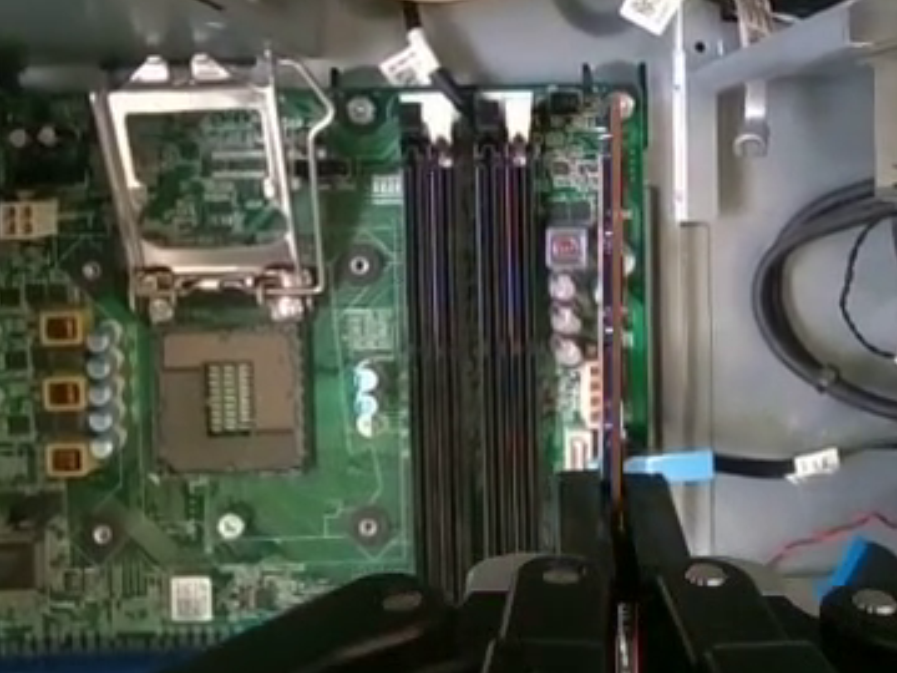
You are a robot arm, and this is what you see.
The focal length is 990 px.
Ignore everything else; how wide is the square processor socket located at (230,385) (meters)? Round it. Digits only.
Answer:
0.04
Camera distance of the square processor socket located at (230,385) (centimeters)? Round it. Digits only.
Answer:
28
